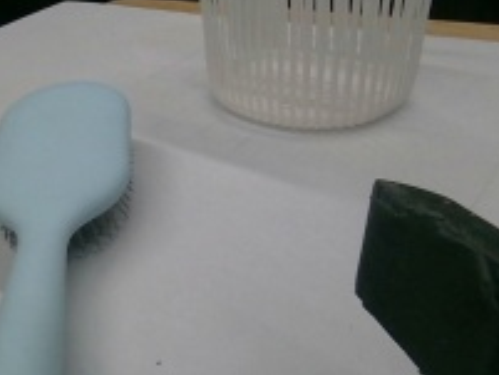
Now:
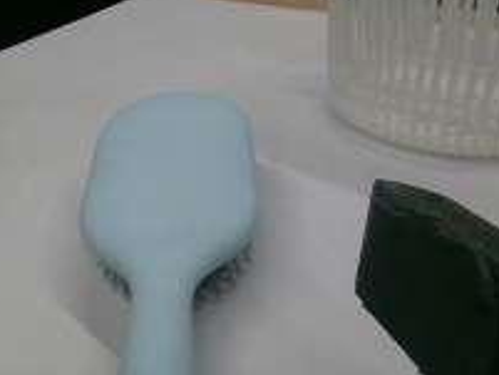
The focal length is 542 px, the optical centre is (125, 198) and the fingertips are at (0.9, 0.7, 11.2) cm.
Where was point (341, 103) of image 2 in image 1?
[219, 91]
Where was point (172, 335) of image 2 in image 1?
[46, 273]
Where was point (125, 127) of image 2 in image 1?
[22, 112]
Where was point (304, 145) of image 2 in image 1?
[186, 127]
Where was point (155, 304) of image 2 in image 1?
[33, 248]
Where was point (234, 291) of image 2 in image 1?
[112, 243]
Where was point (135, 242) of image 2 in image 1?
[21, 202]
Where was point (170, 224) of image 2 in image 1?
[50, 186]
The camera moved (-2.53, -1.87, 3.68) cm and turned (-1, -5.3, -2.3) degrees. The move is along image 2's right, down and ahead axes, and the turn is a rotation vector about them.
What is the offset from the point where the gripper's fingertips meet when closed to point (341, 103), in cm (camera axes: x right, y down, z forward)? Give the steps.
Same point in image 1: (219, 91)
Lens distortion: small
With the camera's turn undone = (219, 91) rotated by (1, 5.3, 2.3) degrees = (277, 84)
Shift in x = 277 − 341 = -64 px
Pixels from centre = 277 − 125 = 152 px
Depth = (focal length × move right − pixels from centre × move ahead) / shift = (542 × (-2.53) − 152 × 3.68) / (-64) = (-1371.26 − 559.36) / (-64) = -1930.62 / (-64) = 30.2 cm
Right of the camera = (x − centre x) × depth / focal length = (341 − 125) × 30.2 / 542 = 12.0 cm
Down from the camera = (y − centre y) × depth / focal length = (103 − 198) × 30.2 / 542 = -5.3 cm
From the fingertips = (right, down, depth) − fingertips = (12.0, -5.3, 30.2) − (0.9, 0.7, 11.2) = (11.1, -6.0, 19.0) cm
Would closing now pinch that exact spot? no
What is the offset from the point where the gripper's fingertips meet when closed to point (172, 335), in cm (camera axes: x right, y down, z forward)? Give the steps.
Same point in image 1: (46, 273)
Lens distortion: small
With the camera's turn undone = (46, 273) rotated by (1, 5.3, 2.3) degrees = (94, 261)
Shift in x = 94 − 172 = -78 px
Pixels from centre = 94 − 125 = -31 px
Depth = (focal length × move right − pixels from centre × move ahead) / shift = (542 × (-2.53) − (-31) × 3.68) / (-78) = (-1371.26 − (-114.08)) / (-78) = -1257.18 / (-78) = 16.1 cm
Right of the camera = (x − centre x) × depth / focal length = (172 − 125) × 16.1 / 542 = 1.4 cm
Down from the camera = (y − centre y) × depth / focal length = (335 − 198) × 16.1 / 542 = 4.1 cm
From the fingertips = (right, down, depth) − fingertips = (1.4, 4.1, 16.1) − (0.9, 0.7, 11.2) = (0.5, 3.4, 4.9) cm
Would closing now pinch that exact spot? no
